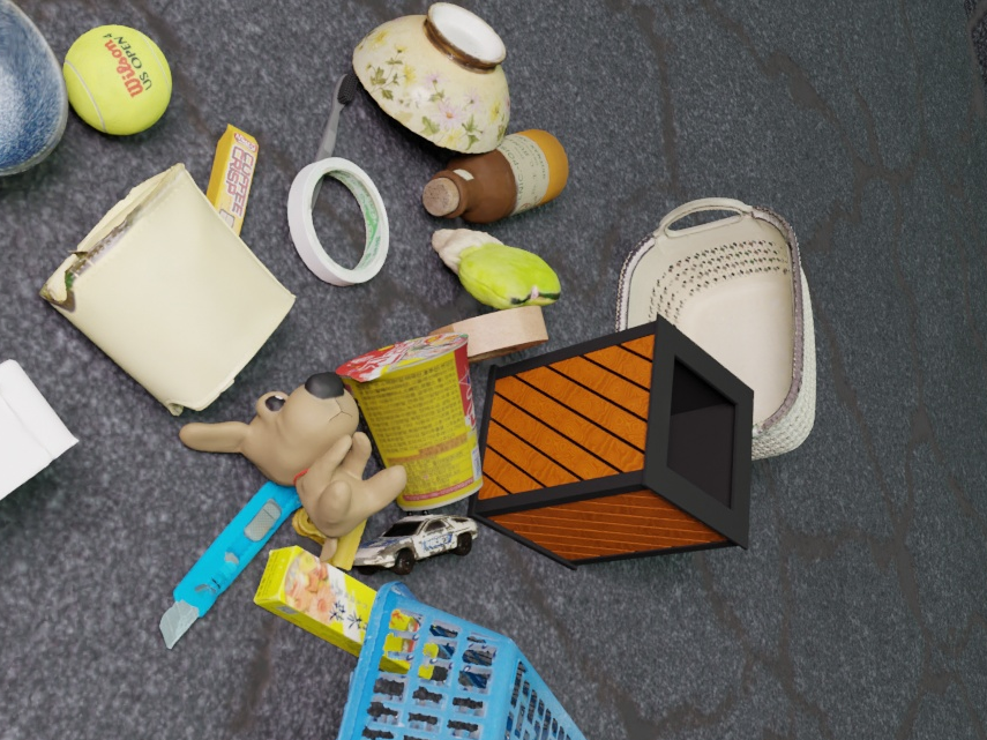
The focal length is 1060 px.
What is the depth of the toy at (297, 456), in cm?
68.7
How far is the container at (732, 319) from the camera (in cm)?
104.0
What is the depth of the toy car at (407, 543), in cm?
77.6
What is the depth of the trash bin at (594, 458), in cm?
86.8
